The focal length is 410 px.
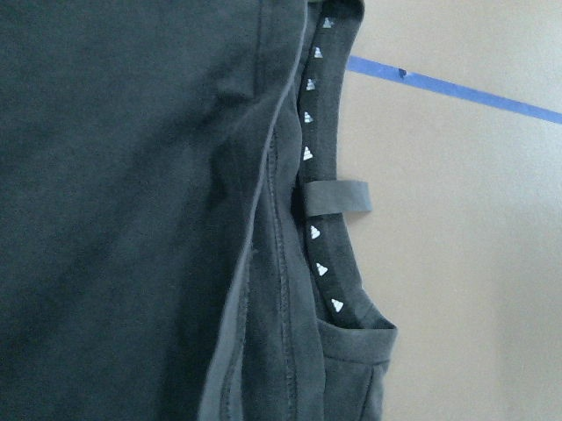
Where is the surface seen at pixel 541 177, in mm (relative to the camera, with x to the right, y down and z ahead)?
(209, -26, 327)

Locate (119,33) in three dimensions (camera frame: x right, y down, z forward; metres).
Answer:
(-0.066, -0.071, 0.165)

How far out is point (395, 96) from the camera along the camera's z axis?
9.94 inches

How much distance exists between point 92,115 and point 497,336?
270 mm

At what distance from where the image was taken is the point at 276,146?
0.187 meters

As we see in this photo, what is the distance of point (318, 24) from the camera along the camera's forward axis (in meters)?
0.224

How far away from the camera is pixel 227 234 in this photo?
0.554 ft

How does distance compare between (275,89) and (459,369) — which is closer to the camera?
(275,89)

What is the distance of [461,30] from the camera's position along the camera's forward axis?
30.0 centimetres

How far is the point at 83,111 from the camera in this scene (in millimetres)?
152

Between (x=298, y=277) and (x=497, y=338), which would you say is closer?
(x=298, y=277)

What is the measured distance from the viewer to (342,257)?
20.4cm

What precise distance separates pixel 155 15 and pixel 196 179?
72mm

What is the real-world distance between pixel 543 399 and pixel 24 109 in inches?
13.88

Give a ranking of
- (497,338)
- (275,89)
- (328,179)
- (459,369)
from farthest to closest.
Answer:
(497,338), (459,369), (328,179), (275,89)

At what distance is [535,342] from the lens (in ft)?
0.946

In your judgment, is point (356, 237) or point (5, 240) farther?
point (356, 237)

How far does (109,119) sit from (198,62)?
0.143 feet

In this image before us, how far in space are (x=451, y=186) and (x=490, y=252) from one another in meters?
0.055

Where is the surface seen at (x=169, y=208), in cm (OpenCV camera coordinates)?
(-4.4, 0.0, 15.9)

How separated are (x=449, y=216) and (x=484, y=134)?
0.257ft

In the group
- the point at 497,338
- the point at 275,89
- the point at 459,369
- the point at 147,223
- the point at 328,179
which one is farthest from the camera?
the point at 497,338

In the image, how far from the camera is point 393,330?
0.204m
